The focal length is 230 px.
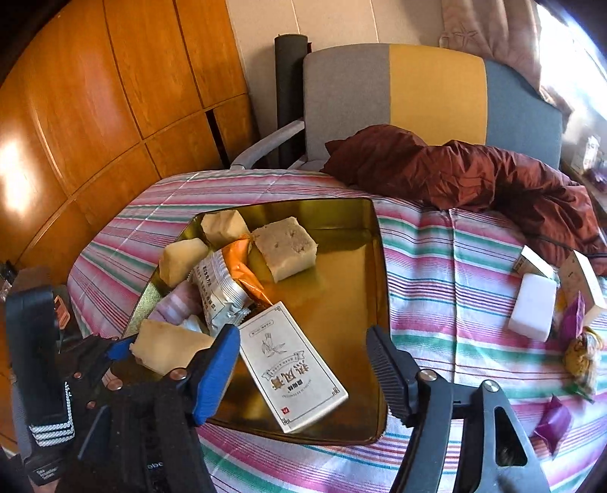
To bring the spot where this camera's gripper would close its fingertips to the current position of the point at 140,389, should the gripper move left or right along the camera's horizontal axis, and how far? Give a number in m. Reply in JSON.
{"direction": "left", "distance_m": 0.062}

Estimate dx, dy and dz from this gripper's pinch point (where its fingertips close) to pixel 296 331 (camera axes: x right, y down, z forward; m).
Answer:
(-0.005, 0.013, 0.045)

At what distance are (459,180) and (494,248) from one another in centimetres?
11.5

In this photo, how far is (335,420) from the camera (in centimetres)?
17.1

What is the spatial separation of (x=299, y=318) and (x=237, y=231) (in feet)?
0.462

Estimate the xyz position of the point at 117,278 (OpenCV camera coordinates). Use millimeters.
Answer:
(-379, 25, 366)

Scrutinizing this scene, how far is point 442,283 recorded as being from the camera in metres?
0.241

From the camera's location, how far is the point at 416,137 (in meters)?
0.313

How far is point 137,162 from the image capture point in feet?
2.360

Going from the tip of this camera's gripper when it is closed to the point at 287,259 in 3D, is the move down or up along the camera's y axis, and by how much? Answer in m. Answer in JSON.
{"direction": "up", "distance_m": 0.044}

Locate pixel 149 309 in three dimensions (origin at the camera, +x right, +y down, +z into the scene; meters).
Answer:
(-0.197, 0.056, 0.250)

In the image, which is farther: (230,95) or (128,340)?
(230,95)

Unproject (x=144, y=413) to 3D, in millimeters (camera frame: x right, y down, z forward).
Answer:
(-55, 51, 55)

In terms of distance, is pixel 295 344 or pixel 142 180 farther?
pixel 142 180

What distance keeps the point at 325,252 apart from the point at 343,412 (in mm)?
198

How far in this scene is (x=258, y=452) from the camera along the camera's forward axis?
0.156 meters

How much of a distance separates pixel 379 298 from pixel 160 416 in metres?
0.228

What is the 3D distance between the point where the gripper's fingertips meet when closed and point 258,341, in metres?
0.062

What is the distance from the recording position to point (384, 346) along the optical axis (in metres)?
0.092

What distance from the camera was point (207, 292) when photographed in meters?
0.221

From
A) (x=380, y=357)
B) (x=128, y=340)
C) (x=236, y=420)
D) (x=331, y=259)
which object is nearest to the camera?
(x=380, y=357)

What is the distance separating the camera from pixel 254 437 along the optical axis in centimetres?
16.7

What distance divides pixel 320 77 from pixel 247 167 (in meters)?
0.526

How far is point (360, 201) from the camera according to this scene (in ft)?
0.956

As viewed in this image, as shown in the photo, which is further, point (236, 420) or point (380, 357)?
point (236, 420)

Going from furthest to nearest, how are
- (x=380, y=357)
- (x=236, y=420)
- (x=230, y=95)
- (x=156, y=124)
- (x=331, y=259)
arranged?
(x=230, y=95) > (x=156, y=124) > (x=331, y=259) > (x=236, y=420) > (x=380, y=357)

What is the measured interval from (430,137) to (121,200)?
122.1 centimetres
